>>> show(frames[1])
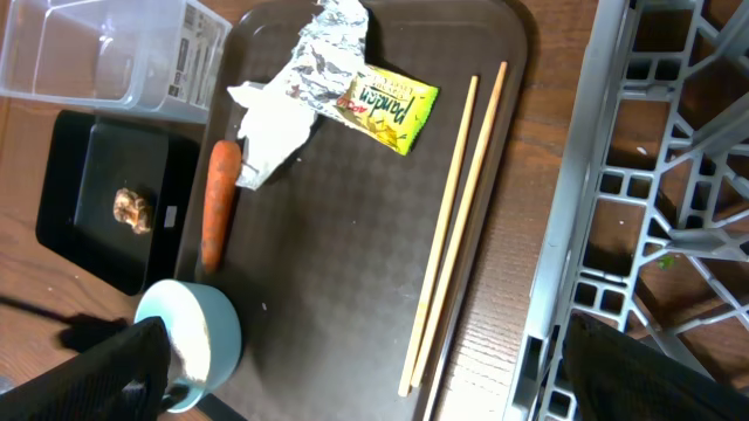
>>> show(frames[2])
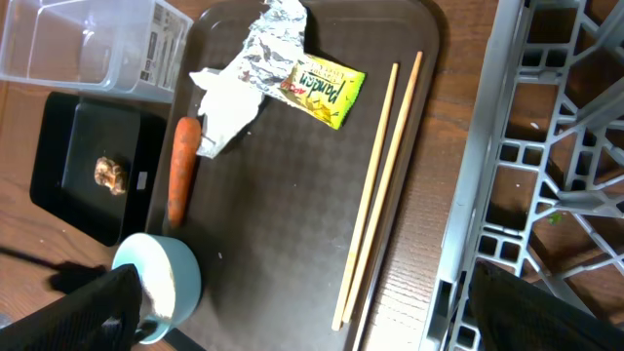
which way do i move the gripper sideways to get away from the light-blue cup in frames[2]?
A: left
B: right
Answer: B
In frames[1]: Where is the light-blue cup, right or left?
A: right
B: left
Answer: B
